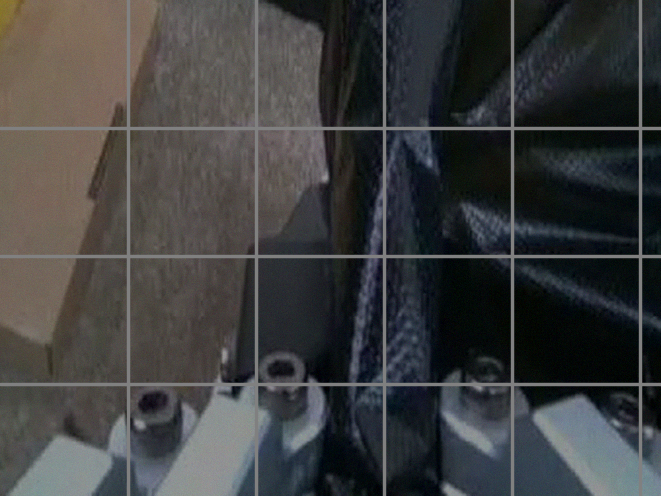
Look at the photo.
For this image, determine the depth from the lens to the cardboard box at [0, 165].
32.9 centimetres
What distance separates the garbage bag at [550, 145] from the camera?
12.6 centimetres
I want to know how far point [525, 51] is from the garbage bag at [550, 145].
1.5 centimetres
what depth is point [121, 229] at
40.5 centimetres
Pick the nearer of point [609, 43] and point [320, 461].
point [320, 461]
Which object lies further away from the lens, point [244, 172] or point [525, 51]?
point [244, 172]
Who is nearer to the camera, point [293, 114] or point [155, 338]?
point [155, 338]
